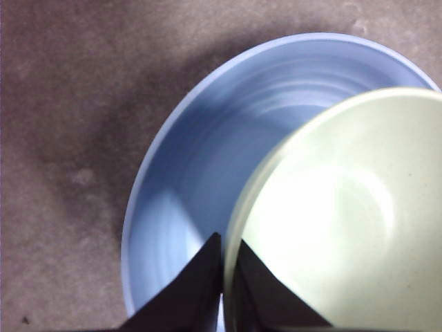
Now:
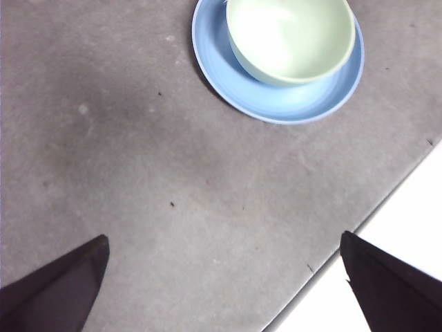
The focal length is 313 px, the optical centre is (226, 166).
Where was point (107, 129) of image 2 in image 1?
out of view
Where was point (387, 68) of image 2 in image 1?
out of view
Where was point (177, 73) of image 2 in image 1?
[80, 270]
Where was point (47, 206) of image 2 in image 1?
out of view
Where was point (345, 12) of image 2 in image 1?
out of view
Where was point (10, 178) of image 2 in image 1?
out of view
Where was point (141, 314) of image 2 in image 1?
out of view
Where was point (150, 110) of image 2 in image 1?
out of view
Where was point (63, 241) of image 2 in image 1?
out of view
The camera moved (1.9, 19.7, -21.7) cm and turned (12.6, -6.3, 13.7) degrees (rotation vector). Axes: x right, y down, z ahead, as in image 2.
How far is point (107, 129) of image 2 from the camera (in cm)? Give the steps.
In image 1: out of view, so can't triangulate
Estimated depth ≈ 32.9 cm
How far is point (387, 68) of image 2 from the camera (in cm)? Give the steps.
In image 1: out of view, so can't triangulate
Estimated depth ≈ 40.3 cm
